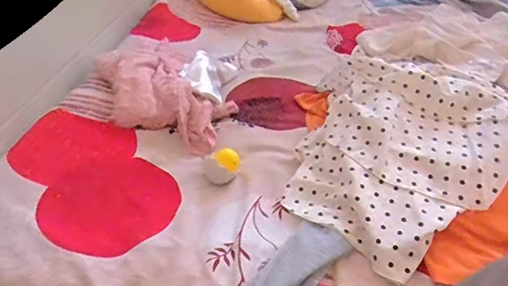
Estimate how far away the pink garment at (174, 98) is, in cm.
92.4
